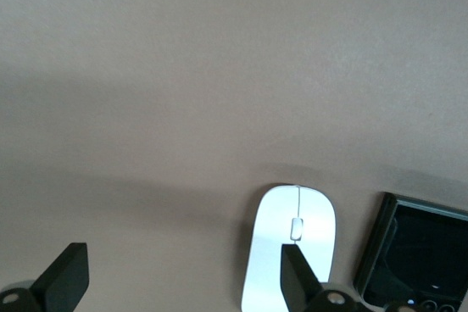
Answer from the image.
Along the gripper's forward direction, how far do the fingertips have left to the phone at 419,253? It's 0.063m.
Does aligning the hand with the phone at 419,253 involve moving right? yep
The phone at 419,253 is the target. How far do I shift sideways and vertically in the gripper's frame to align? Shift 0.160m to the right and 0.021m down.
